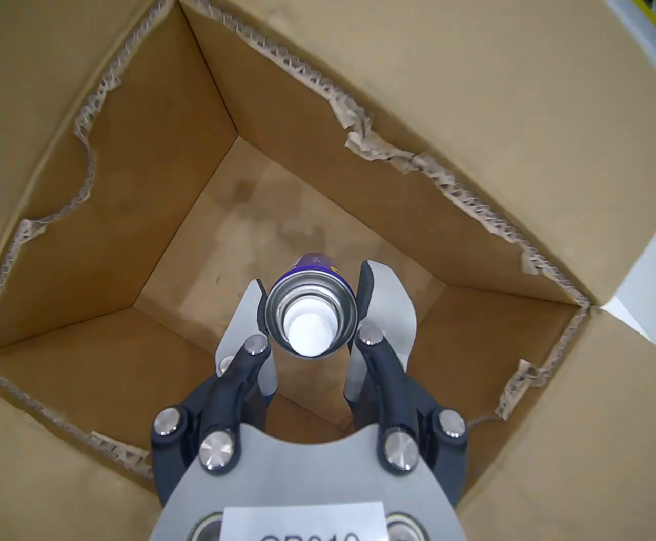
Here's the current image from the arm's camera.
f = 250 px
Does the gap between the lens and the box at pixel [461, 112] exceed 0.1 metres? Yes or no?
Yes.

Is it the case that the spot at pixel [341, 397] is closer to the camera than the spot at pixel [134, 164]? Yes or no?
No.

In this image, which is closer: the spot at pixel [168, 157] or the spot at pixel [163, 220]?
Going with the spot at pixel [168, 157].

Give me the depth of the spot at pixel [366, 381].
Roughly 0.085 metres from the viewpoint.

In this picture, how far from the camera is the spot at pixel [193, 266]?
I'd say 0.274 metres.

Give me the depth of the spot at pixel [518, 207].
0.135 metres, roughly.

